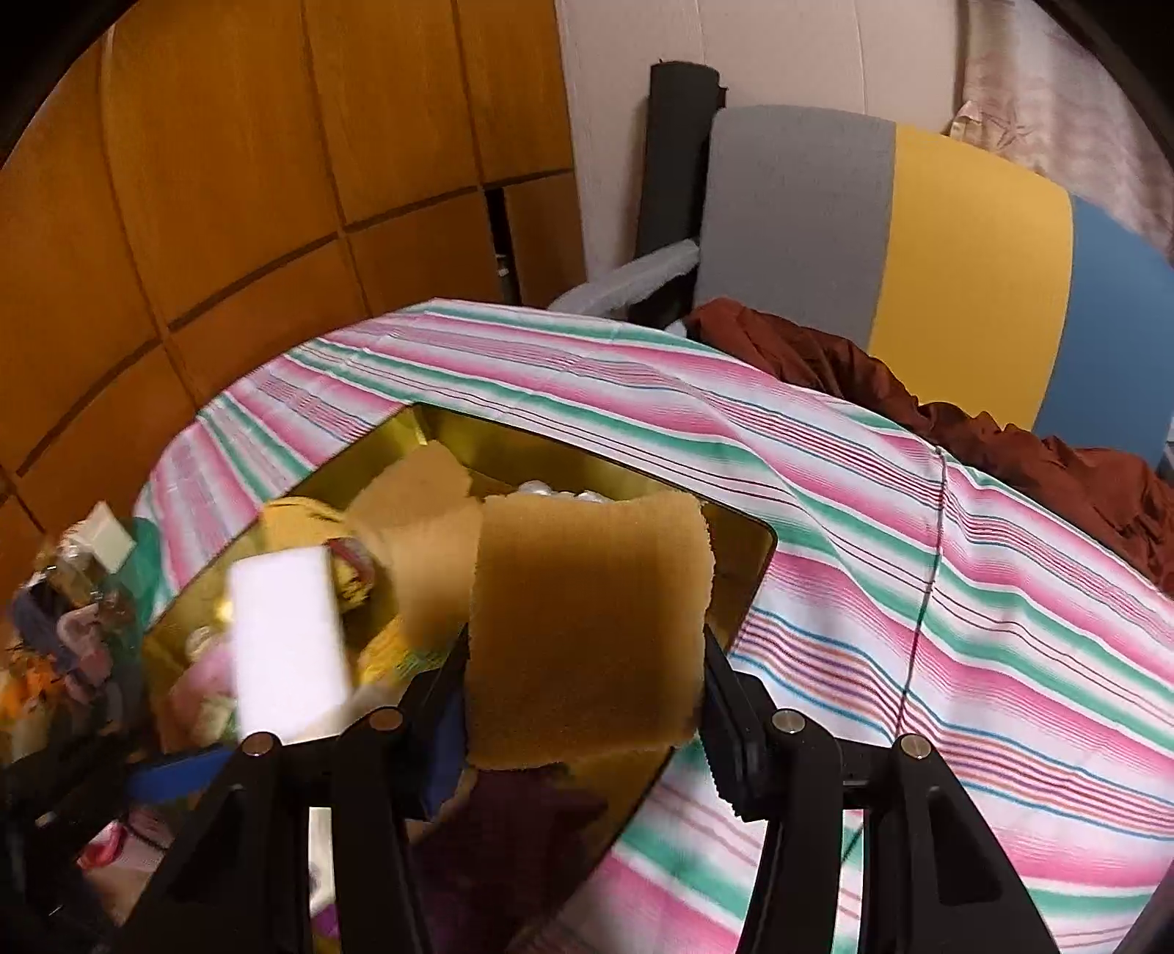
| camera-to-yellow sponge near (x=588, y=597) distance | 10.1 cm. |
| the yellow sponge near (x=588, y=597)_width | 5.4 cm. |
